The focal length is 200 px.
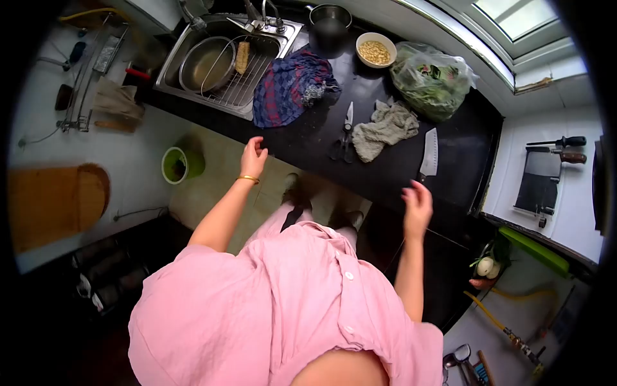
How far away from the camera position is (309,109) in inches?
23.28

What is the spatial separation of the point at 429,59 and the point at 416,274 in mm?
532

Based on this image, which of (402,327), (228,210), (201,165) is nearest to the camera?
(402,327)

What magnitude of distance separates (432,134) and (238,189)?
0.638m

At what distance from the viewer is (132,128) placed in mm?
706

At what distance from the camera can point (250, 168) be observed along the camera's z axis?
0.497 m

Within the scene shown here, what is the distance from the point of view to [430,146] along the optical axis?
57.3 centimetres

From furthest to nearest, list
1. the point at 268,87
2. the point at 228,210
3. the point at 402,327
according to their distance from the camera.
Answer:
the point at 268,87, the point at 228,210, the point at 402,327

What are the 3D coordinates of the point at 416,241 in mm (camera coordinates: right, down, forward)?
(245, 127, 385)

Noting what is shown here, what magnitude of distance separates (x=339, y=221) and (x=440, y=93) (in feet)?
3.318

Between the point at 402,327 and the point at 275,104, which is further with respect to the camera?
the point at 275,104

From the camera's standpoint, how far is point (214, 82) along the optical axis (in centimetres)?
64.9

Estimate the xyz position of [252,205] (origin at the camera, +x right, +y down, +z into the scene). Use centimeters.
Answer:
(-39.3, 14.0, 136.9)

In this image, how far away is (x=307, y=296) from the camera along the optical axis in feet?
0.630

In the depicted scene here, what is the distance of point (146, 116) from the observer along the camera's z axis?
733 millimetres

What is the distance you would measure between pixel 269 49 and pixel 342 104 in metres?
0.427

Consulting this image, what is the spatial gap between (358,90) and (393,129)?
1269 mm

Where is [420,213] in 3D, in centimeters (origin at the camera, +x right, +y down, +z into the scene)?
(25.7, 6.4, 39.4)

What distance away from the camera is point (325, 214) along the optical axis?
1320 millimetres

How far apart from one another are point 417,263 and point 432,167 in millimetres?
365

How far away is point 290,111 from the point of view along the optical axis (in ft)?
1.934

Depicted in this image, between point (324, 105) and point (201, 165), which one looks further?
point (201, 165)

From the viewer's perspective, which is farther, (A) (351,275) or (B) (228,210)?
(B) (228,210)
